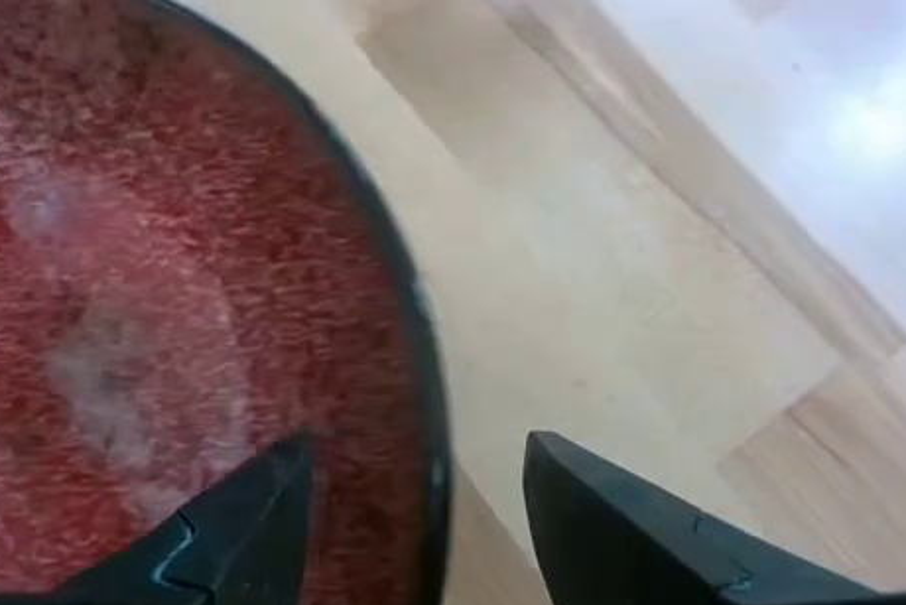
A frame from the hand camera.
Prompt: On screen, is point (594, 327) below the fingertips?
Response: No.

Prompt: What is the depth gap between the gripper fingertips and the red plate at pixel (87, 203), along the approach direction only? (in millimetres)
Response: It's 43 millimetres.

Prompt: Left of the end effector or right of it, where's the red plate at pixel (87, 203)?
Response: Confirmed: left.

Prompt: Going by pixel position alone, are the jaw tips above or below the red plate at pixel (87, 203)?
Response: In the photo, the jaw tips are below the red plate at pixel (87, 203).

